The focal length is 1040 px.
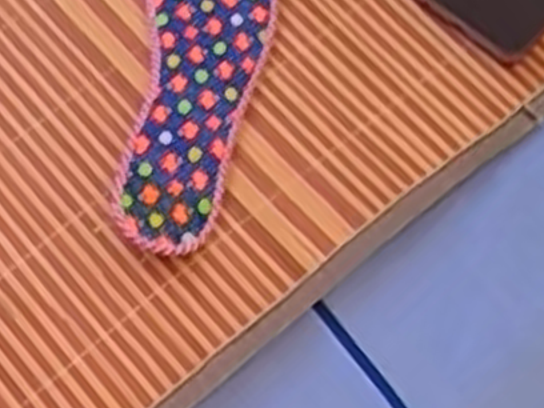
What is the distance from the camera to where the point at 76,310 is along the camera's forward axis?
1.665 ft

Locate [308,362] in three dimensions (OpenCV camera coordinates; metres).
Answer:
(0.018, 0.078, 0.521)

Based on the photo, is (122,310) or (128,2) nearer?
(122,310)

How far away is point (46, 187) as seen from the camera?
527 mm

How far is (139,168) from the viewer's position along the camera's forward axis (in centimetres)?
53.0

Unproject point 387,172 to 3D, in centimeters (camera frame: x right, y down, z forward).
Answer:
(6.1, -1.7, 56.2)

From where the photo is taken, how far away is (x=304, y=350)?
522mm

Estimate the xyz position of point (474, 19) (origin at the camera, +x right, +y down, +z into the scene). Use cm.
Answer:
(11.4, -10.5, 59.8)

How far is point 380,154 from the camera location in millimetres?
567

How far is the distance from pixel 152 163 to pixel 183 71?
0.059 m

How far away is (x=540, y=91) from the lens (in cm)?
58.9

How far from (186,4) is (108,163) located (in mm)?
109

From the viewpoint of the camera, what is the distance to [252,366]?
51.1 cm

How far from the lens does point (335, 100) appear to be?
574 mm

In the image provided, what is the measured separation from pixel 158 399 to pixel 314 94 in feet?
0.623

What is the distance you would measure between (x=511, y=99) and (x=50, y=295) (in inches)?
10.75

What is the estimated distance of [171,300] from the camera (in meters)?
0.511

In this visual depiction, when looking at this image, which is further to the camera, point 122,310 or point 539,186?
point 539,186

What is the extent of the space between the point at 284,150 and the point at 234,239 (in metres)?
0.060

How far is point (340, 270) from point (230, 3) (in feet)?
0.543
